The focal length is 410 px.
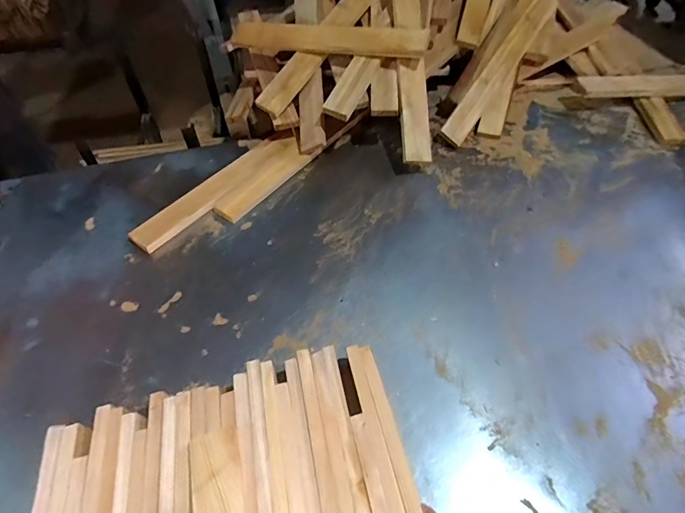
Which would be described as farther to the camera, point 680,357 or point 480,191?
point 480,191

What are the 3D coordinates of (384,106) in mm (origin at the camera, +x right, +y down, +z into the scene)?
(98, -350, 955)

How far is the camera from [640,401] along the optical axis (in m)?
0.65

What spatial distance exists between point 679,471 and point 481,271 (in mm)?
413

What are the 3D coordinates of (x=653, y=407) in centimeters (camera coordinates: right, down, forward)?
(49.0, 23.8, 64.4)

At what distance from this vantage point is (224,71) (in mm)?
2417

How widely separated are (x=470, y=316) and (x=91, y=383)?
65.4 centimetres

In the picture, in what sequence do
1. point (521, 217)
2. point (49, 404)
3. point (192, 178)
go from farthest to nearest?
point (192, 178) → point (521, 217) → point (49, 404)

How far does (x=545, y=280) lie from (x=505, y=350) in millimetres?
214

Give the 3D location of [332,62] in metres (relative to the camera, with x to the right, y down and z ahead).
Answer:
(-0.025, -0.483, 1.017)

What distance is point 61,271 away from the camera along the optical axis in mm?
808

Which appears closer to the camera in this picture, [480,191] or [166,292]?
[166,292]

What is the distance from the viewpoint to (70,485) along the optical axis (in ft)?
1.72

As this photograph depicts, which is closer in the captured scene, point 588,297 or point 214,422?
point 214,422

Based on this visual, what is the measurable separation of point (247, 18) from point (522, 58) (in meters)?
0.82

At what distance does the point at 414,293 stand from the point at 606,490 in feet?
1.31

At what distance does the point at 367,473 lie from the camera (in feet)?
1.73

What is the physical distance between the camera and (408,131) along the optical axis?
94.2cm

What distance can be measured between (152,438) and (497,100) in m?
1.09

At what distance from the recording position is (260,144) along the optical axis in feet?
3.36

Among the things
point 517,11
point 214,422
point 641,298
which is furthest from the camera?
point 517,11

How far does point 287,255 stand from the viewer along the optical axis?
0.82m

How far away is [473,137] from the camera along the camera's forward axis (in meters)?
1.07
